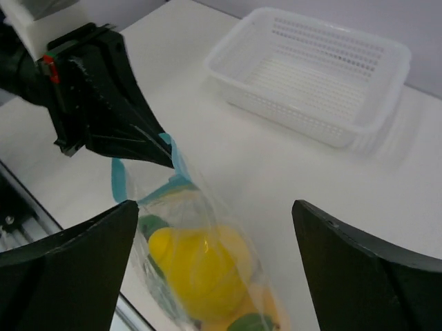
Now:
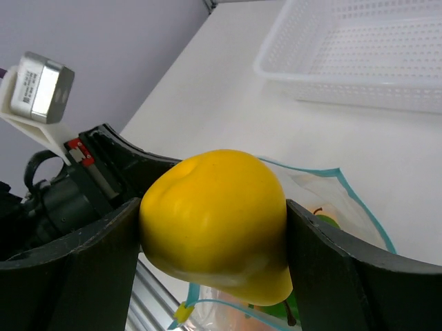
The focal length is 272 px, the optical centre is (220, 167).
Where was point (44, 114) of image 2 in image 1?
moved
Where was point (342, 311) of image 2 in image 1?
on the gripper
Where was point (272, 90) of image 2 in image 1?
[209, 88]
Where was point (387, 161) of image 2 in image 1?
[281, 165]
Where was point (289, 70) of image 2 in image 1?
[228, 76]
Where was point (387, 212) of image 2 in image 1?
[273, 200]
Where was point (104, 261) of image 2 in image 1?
on the gripper
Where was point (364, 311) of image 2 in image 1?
on the gripper
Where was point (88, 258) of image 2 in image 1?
on the gripper
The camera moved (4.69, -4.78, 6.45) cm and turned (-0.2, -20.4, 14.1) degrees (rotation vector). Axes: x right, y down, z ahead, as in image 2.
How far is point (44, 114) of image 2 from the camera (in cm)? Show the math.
In image 1: it moved, so can't triangulate
Depth by eye ~ 17.7 cm
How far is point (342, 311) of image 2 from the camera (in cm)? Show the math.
In image 1: it moves with the camera, so can't triangulate
Depth by eye ~ 7.8 cm
